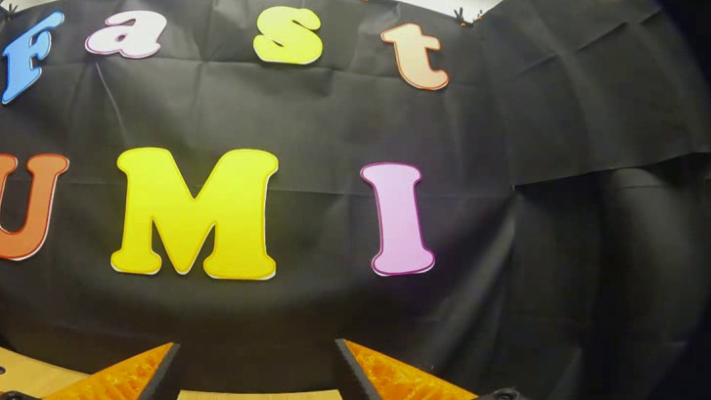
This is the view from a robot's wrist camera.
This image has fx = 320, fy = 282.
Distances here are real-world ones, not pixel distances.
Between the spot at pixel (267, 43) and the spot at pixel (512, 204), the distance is 94.0 centimetres.
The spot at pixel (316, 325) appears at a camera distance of 67.3 centimetres.
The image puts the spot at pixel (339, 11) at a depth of 92.5 centimetres.
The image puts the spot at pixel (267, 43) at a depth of 79.8 centimetres.
